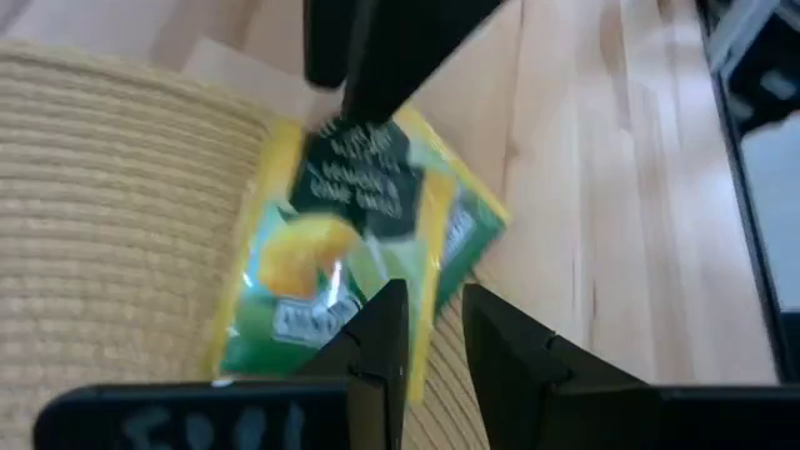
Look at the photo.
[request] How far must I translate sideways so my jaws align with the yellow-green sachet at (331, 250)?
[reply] left: 3.2 centimetres
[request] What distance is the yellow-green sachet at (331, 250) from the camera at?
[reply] 12.1 centimetres
